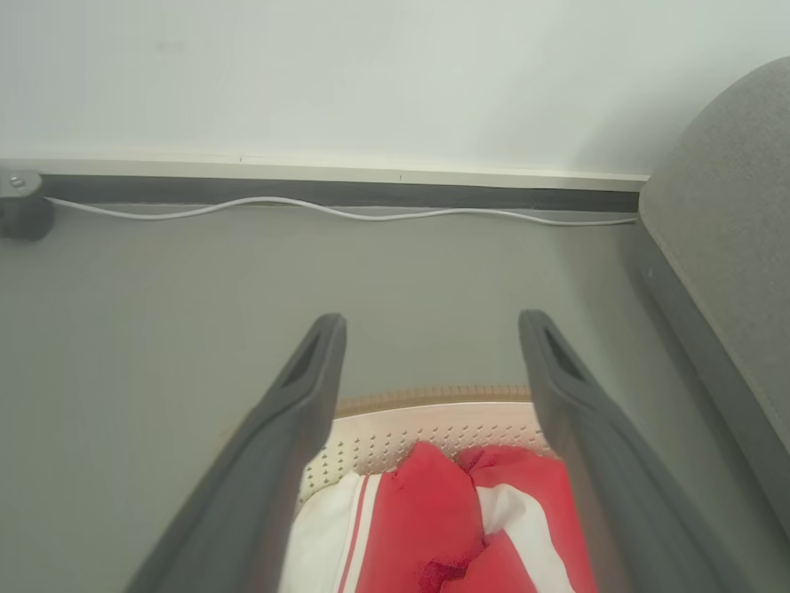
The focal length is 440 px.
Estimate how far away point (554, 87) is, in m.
0.575
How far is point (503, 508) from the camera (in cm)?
32.0
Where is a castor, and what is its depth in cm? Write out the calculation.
Position in the image: (21, 216)
Edge pixels: (20, 199), (25, 241)
Size in the image = sqrt((25 - 20)**2 + (241 - 199)**2) = 42 px
True size ~ 5.2 cm
Distance = focal length * true size / size in the image = 440 * 5.2 / 42 = 54.5 cm
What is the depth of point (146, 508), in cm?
37.9
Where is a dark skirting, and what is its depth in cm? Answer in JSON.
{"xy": [335, 191], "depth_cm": 63.8}
